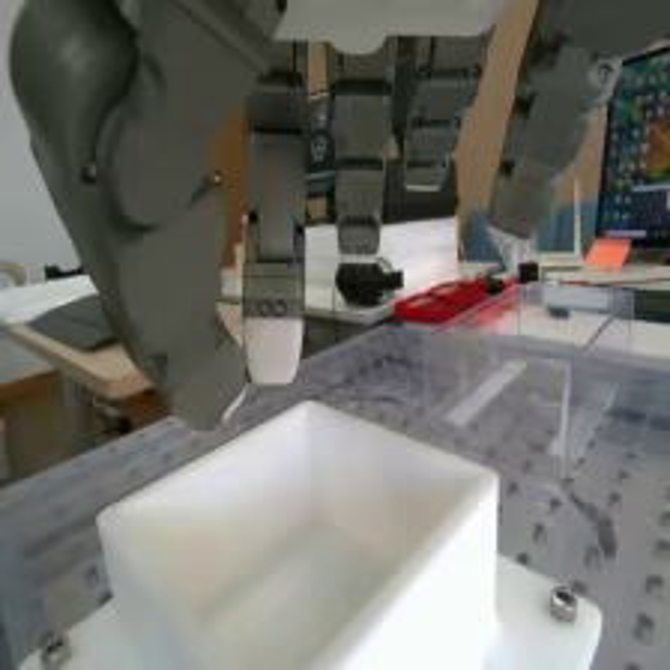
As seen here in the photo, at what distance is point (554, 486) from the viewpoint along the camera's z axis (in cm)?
24.9

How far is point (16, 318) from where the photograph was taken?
0.999 m

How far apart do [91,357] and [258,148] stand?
0.689 metres

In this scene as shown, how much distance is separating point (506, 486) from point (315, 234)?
101.2cm

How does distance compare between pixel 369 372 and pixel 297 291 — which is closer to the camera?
pixel 297 291

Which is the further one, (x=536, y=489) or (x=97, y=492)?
(x=97, y=492)

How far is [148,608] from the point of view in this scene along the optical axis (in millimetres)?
132

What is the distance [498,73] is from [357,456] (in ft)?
10.313

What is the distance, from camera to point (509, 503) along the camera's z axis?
0.782ft

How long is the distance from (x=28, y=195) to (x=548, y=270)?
287.6cm

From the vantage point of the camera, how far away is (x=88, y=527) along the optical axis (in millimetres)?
254

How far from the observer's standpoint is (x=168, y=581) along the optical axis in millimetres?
131

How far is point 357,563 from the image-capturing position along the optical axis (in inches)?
7.29

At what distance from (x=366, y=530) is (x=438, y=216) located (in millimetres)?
1261

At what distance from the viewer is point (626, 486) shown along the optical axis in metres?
0.245

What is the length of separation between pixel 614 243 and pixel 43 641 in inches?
44.48

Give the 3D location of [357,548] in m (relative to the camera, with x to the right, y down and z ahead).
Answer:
(0.008, 0.076, 0.192)

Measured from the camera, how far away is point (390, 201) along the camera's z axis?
1240mm

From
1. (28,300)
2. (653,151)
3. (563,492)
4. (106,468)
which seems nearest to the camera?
(563,492)

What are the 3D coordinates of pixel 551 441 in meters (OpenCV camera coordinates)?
(0.146, 0.056, 0.281)

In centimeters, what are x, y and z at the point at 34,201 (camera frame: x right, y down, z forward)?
(-188.5, -61.4, 251.1)

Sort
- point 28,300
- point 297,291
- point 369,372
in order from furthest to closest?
point 28,300
point 369,372
point 297,291

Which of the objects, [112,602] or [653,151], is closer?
[112,602]
